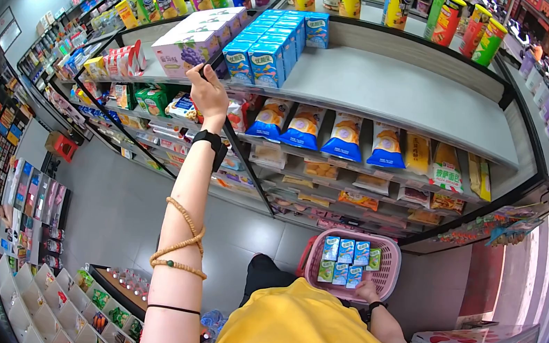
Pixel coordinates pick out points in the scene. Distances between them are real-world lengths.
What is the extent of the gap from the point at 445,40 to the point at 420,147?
35.3cm

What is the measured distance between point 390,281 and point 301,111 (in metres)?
0.83

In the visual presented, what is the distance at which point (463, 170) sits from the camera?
1.701ft

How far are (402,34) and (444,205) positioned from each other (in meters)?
0.62

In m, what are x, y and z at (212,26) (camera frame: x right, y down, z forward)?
(-0.165, -0.371, 0.442)

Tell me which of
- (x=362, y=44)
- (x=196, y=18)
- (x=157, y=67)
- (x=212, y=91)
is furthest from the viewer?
(x=157, y=67)

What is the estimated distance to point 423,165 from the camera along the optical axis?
51.3cm

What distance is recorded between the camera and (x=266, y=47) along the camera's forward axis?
40.9cm

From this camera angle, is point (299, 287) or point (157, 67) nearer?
point (299, 287)

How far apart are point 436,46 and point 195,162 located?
0.77 m

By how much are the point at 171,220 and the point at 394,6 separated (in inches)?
29.28

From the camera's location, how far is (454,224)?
835 mm

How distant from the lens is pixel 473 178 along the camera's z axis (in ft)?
1.56

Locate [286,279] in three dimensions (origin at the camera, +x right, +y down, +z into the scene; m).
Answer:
(0.046, 0.435, 0.782)

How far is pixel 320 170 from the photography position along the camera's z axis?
72.8 centimetres

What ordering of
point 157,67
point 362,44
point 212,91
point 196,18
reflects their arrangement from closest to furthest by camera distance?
point 212,91 → point 196,18 → point 362,44 → point 157,67

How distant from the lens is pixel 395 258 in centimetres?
80.0

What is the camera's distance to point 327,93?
1.528ft

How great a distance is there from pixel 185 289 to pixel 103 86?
130.1 centimetres

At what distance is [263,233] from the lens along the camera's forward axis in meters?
1.75

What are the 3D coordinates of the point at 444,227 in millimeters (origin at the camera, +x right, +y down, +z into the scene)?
(969, 345, 910)

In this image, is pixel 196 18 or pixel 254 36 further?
pixel 196 18
